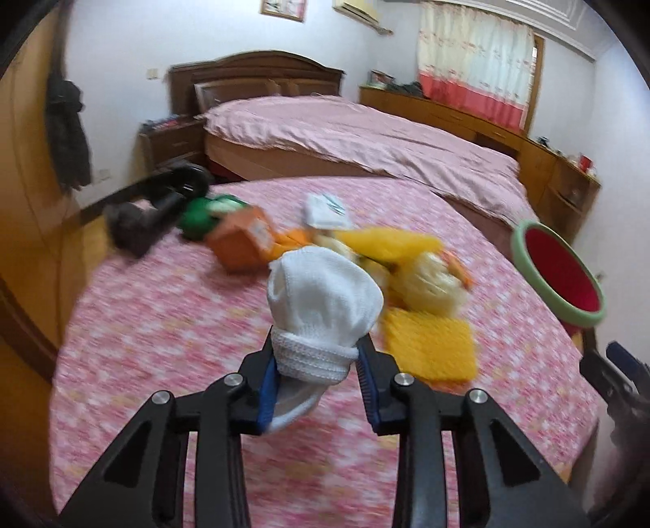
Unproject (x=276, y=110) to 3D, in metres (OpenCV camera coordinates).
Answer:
(-0.313, -1.092, 1.461)

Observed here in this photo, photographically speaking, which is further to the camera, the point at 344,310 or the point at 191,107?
the point at 191,107

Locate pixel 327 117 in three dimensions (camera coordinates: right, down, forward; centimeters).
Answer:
(3.9, -105.2, 151.6)

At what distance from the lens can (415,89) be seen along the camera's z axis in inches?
95.00

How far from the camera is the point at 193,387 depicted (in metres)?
0.148

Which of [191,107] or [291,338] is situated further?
[191,107]

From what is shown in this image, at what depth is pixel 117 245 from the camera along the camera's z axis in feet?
0.771

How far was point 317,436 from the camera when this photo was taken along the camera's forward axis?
134 millimetres

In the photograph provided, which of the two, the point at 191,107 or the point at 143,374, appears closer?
the point at 143,374

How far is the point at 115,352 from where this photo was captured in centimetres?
15.1

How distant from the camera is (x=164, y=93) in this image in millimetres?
1227

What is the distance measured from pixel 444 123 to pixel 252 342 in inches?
128.24

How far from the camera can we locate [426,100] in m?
2.390

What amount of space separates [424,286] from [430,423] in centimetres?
15.2

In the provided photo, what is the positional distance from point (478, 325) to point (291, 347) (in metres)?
0.208

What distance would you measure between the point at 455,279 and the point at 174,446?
0.221 m

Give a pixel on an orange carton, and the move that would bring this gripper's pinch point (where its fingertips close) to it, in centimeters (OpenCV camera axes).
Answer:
(240, 240), offset (-7.1, -5.9, 7.8)

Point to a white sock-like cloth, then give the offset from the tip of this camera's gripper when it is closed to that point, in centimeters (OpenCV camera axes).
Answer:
(325, 293), offset (0.1, -2.5, -3.3)

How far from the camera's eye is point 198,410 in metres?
0.064

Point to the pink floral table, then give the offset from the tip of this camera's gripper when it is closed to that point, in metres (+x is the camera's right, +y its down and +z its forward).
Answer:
(162,325), offset (-0.139, 0.015, 0.051)
